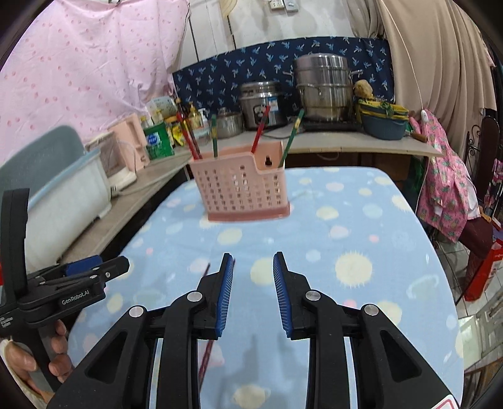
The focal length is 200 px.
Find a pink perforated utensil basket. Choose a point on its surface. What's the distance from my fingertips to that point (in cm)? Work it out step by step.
Where the fingertips would meet: at (254, 265), depth ≈ 12.9 cm
Pink perforated utensil basket: at (240, 188), depth ≈ 37.5 cm
Forward = object depth - fingertip depth = 37.5 - 12.9 = 24.6 cm
Right of the fingertips ≈ -2.6 cm
Down from the fingertips ≈ -8.1 cm
Straight-line distance = sqrt(forward^2 + right^2 + down^2) = sqrt(24.6^2 + (-2.6)^2 + (-8.1)^2) = 26.0 cm
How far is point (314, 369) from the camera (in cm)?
4.3
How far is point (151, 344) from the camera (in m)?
0.059
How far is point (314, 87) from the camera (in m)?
0.671
